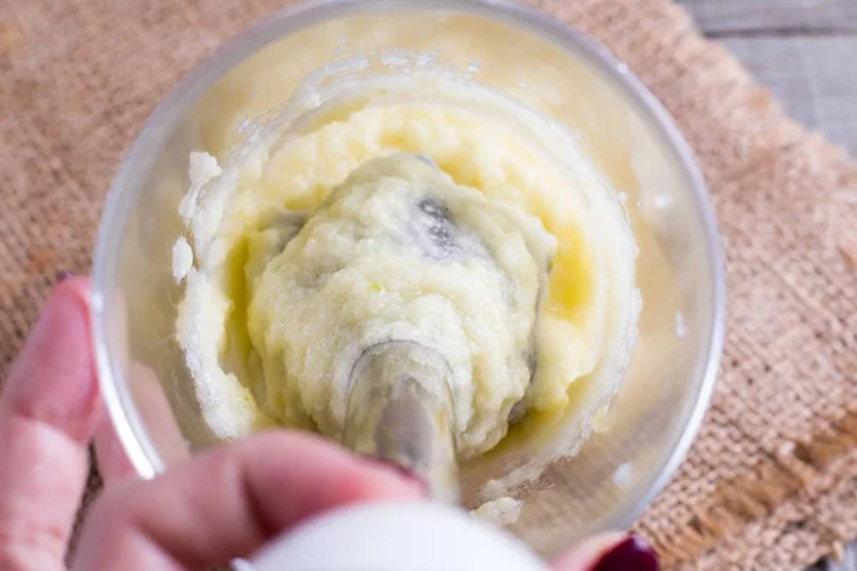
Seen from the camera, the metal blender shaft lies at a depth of 9 inches.
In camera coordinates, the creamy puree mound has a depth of 10 inches.
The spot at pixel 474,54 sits 11 inches from the camera.
